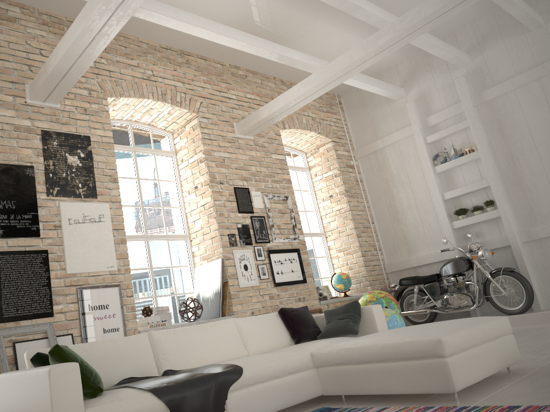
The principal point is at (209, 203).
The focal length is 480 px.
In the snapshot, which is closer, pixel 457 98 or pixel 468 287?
pixel 468 287

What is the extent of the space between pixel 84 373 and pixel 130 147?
4.39 metres

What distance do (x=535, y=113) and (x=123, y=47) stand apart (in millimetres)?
6033

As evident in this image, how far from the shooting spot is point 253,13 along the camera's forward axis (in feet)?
21.7

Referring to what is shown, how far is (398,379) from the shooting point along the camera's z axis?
3.25 metres

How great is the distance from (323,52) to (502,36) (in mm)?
2705

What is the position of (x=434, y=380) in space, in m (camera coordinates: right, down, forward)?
(1.44, 1.13, 3.06)

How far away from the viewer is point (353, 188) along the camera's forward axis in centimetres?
889

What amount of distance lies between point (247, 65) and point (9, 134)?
4.25 m

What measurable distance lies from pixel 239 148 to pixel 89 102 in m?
2.43

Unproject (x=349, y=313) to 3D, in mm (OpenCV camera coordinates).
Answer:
(1333, 1046, 4547)

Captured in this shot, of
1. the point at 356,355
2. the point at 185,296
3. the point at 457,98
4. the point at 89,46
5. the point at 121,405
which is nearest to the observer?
the point at 121,405

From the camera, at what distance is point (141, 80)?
6456 mm

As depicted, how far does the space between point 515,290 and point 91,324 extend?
5.88m

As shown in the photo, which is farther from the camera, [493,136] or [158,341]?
[493,136]

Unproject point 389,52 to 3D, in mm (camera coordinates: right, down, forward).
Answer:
(2152, -1797, 5703)

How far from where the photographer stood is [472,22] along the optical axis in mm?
7747

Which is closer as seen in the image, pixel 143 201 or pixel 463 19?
pixel 143 201

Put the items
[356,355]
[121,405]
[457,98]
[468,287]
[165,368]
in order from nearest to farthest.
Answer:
1. [121,405]
2. [356,355]
3. [165,368]
4. [468,287]
5. [457,98]

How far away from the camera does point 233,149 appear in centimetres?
718

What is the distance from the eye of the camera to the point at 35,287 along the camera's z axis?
471 cm

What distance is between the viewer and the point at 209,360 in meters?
4.06

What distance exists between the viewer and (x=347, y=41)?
25.4 feet
